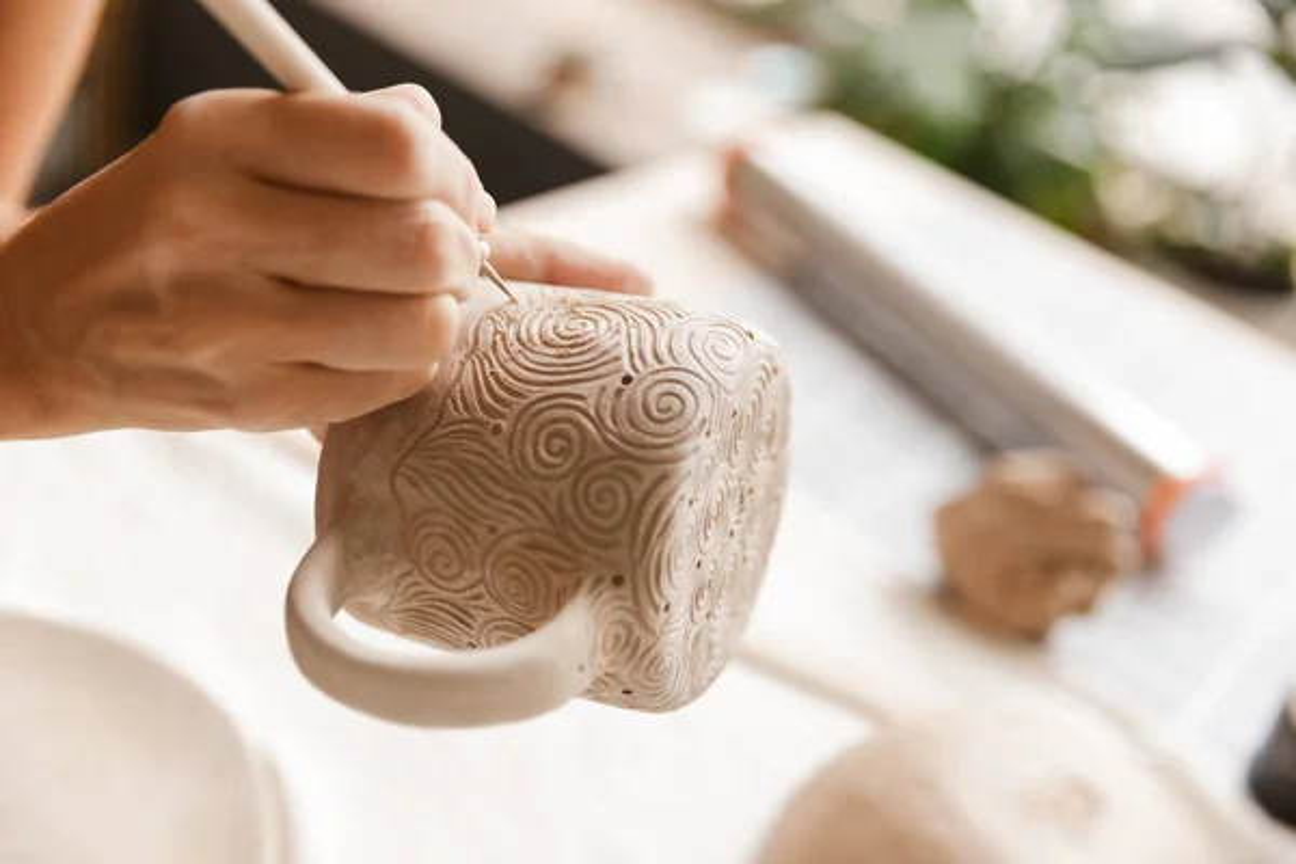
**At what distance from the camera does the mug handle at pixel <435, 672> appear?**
That's 373 mm.

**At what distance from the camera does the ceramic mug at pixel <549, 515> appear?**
That's 413 mm.

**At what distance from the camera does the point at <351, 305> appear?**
That's 381 mm.

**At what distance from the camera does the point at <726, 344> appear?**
That's 433 mm.

